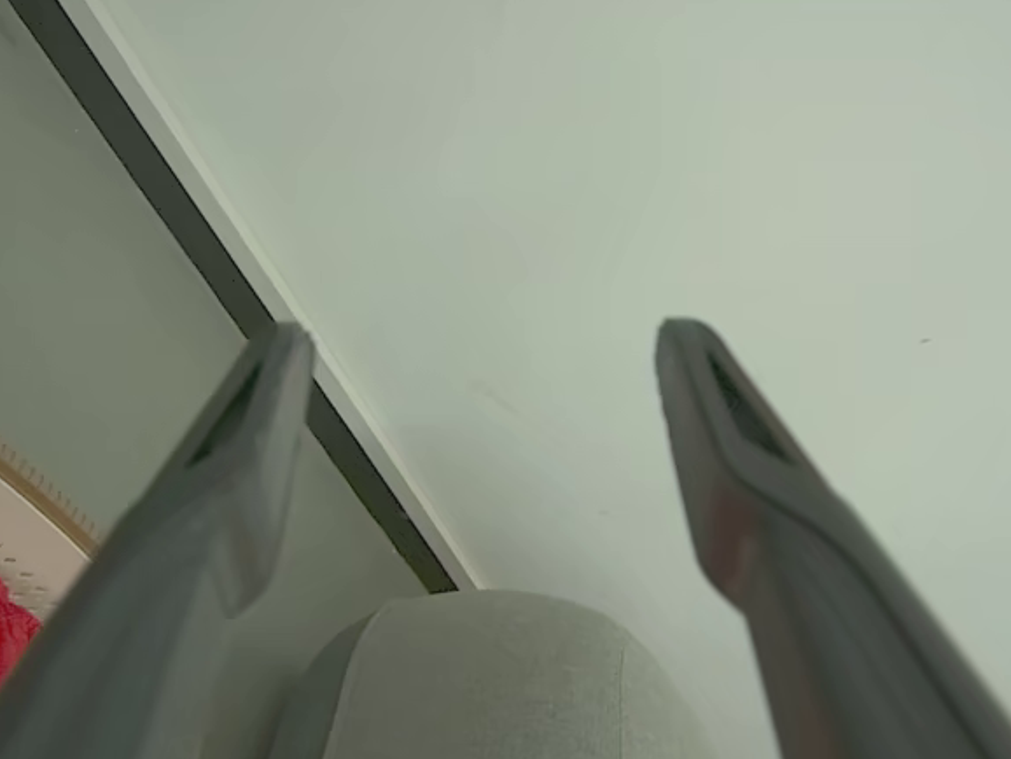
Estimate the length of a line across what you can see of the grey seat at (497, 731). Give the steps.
Actual span: about 33.7 cm
Endpoints: (275, 731), (700, 731)
Apparent span = 700 - 275 = 425 px
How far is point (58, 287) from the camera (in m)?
0.659
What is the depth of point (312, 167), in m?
0.733
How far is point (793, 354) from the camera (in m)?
0.772
